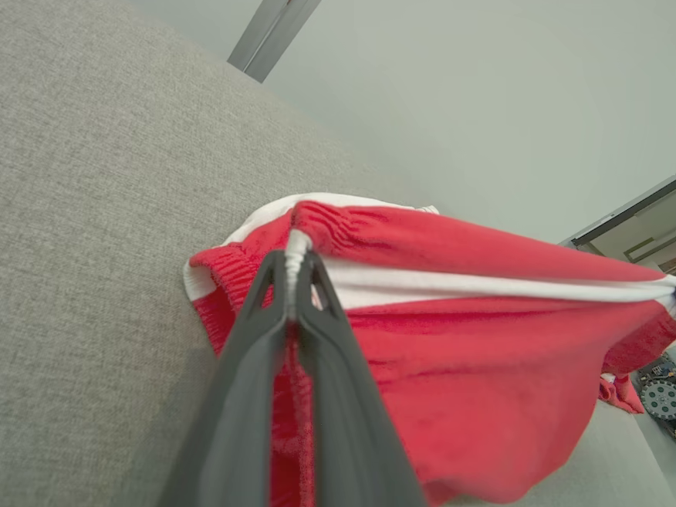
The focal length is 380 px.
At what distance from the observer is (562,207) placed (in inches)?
40.29

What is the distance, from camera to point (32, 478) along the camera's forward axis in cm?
9.4

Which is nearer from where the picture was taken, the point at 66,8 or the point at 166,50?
the point at 66,8

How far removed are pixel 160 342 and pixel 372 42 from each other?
0.65 m

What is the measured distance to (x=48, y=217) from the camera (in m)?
0.13

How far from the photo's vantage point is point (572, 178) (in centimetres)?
95.0

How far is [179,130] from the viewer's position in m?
0.21

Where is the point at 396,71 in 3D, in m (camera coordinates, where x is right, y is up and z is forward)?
(0.103, 0.327, 0.684)

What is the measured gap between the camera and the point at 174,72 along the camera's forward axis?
0.25 m

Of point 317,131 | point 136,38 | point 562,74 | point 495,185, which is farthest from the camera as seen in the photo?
point 495,185

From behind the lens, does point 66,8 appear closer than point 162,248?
No

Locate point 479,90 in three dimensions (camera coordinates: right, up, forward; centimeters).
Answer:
(26.4, 30.7, 73.9)

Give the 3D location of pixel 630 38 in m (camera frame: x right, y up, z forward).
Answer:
(0.515, 0.380, 0.709)

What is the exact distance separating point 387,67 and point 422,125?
0.15 metres

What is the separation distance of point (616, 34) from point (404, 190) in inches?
22.90

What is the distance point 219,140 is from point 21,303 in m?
0.16

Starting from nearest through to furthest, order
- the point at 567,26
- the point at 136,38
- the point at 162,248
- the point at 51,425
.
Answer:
the point at 51,425 → the point at 162,248 → the point at 136,38 → the point at 567,26

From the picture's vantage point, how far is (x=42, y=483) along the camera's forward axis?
0.10 metres

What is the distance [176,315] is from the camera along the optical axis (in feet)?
0.49

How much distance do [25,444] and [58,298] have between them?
0.156 ft

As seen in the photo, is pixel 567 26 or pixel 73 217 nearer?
pixel 73 217

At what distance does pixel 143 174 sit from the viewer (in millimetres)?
175

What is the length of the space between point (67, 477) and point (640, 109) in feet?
3.50
